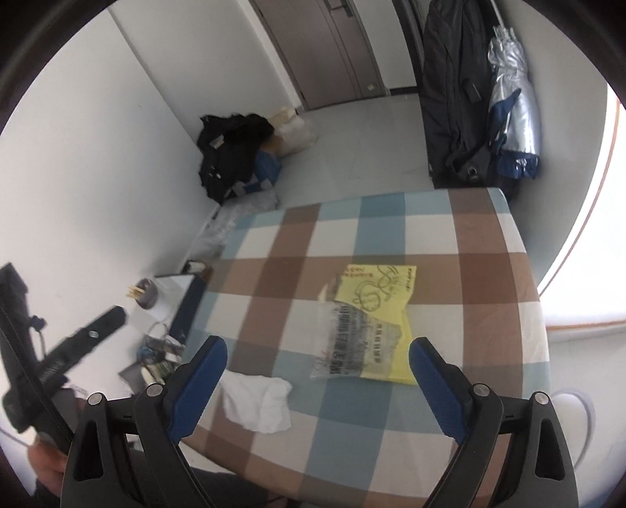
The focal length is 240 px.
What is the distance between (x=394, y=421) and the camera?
0.17 metres

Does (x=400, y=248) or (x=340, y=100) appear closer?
(x=400, y=248)

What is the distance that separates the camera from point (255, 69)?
141.6 centimetres

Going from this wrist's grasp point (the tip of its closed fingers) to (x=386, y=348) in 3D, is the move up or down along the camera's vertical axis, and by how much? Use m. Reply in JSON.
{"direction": "down", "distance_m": 0.033}

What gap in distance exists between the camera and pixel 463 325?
0.639 ft

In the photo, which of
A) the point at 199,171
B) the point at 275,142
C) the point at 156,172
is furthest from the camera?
the point at 275,142

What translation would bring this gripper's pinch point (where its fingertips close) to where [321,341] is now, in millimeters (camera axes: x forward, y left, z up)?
(111, -1, -35)

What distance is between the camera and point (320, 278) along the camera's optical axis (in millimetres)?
288

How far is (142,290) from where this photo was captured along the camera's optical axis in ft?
2.46

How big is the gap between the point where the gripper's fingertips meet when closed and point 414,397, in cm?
12.1

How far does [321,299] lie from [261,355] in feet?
0.31

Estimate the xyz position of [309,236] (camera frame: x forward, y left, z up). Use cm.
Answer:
(33.3, 1.4, 4.9)

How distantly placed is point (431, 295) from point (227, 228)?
37.75 inches

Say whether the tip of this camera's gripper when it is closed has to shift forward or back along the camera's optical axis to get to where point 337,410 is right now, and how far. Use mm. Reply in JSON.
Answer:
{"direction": "forward", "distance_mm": 67}

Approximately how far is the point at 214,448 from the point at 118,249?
0.95 metres

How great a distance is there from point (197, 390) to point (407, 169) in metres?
1.16

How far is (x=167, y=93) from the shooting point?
2.668ft

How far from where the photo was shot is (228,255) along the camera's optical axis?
0.38 meters

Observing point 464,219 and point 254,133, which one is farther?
point 254,133

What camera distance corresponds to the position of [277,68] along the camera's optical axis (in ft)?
5.45

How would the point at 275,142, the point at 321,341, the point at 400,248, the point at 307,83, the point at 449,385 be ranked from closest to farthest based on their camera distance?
1. the point at 449,385
2. the point at 321,341
3. the point at 400,248
4. the point at 275,142
5. the point at 307,83

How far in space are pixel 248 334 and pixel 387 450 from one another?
202 millimetres

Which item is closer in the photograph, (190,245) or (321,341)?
(321,341)

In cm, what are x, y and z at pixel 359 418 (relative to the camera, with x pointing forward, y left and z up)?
(18.5, -3.6, -13.2)

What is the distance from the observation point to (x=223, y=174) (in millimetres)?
952

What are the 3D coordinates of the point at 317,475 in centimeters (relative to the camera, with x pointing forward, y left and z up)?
(16.2, 0.1, -18.7)

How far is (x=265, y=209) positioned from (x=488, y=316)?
1003 millimetres
